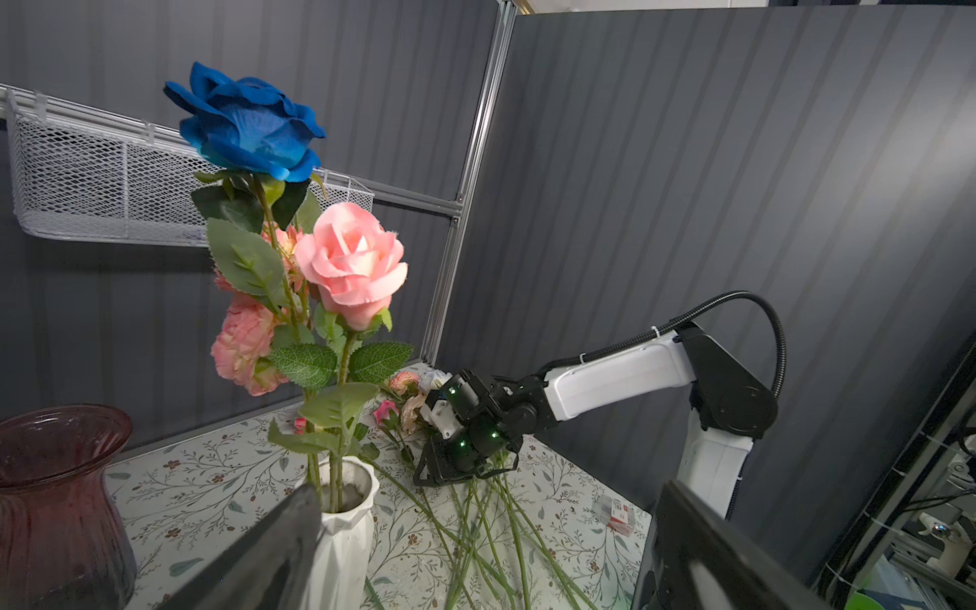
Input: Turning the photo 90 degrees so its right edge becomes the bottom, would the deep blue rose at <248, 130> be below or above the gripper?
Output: above
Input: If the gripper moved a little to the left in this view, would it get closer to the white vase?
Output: yes
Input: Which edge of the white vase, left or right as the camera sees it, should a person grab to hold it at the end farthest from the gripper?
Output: left
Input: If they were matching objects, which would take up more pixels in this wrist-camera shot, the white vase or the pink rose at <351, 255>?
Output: the pink rose
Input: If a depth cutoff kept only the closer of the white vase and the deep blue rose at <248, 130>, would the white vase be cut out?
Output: yes
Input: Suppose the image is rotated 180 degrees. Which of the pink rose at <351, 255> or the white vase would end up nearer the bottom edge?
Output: the pink rose
